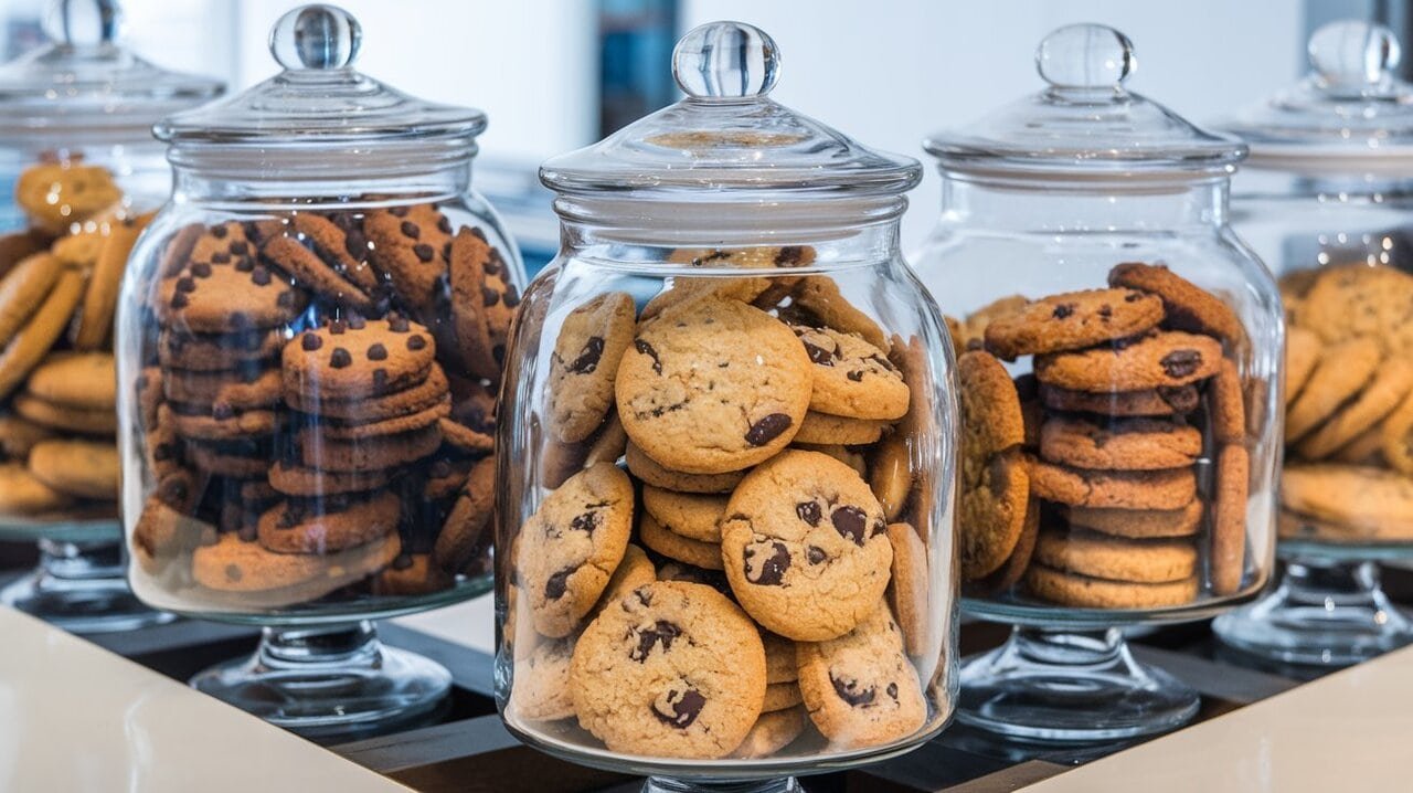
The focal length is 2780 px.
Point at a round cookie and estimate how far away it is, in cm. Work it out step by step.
Position in the image: (670, 673)
Endpoints: (570, 682), (765, 666)
Span in pixels = sqrt((765 - 570)**2 + (682 - 666)**2) = 196 px
True span ~ 7.4 cm
Depth = focal length * true span / span in pixels = 2780 * 7.4 / 196 = 105.0 cm
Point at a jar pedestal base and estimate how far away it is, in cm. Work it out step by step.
Position in the image: (329, 682)
Endpoints: (191, 678), (448, 685)
Span in pixels = sqrt((448 - 191)**2 + (685 - 678)**2) = 257 px
True span ~ 12.0 cm
Depth = focal length * true span / span in pixels = 2780 * 12.0 / 257 = 129.8 cm
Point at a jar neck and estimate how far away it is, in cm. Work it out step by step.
Position in the image: (1085, 203)
Endpoints: (944, 203), (1226, 203)
Span in pixels = 1226 - 944 = 282 px
True span ~ 12.8 cm
Depth = focal length * true span / span in pixels = 2780 * 12.8 / 282 = 126.2 cm
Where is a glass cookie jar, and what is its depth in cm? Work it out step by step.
Position in the image: (728, 453)
Endpoints: (716, 781), (733, 23)
Span in pixels = sqrt((733 - 716)**2 + (781 - 23)**2) = 758 px
True span ~ 29.2 cm
Depth = focal length * true span / span in pixels = 2780 * 29.2 / 758 = 107.1 cm
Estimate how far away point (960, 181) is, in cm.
129.3
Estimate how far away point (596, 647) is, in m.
1.055
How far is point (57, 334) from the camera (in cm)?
141.0
